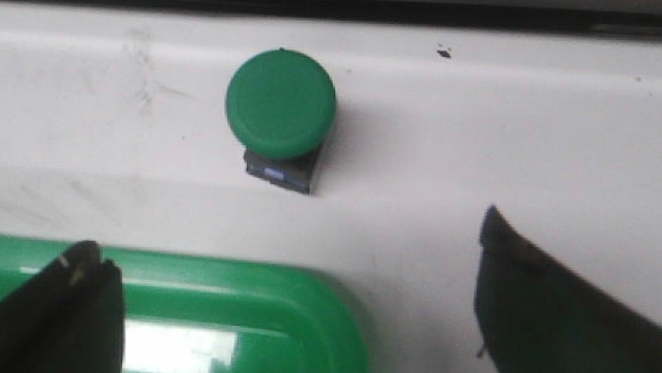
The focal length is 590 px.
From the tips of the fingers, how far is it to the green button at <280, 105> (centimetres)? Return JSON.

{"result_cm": 9.4}

